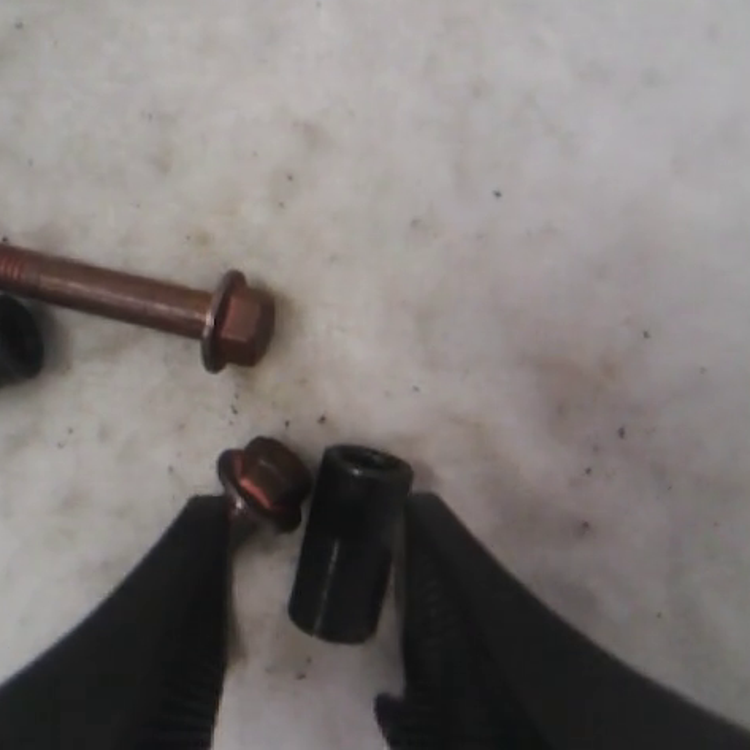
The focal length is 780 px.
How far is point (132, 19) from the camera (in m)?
0.15
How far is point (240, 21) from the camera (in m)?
0.15
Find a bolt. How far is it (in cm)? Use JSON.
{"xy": [267, 481], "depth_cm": 14.5}
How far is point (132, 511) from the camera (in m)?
0.16
